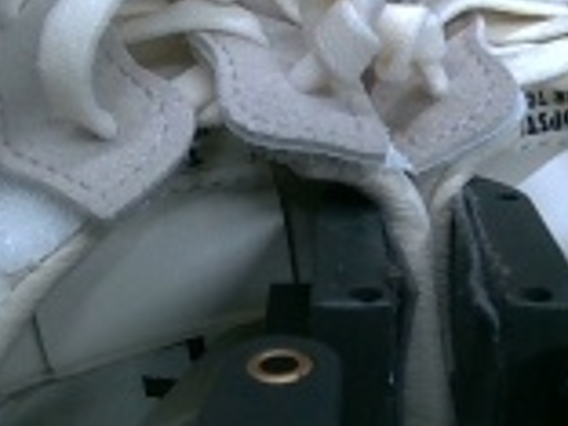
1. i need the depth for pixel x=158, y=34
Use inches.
That's 3.9 in.
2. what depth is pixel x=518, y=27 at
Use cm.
Looks like 11.1 cm.
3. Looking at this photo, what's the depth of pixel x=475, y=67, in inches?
Looks like 4.1 in.
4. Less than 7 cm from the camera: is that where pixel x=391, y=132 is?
no
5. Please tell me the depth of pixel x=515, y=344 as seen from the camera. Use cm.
7.5 cm or so.
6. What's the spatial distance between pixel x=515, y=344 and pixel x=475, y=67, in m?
Approximately 0.043 m.
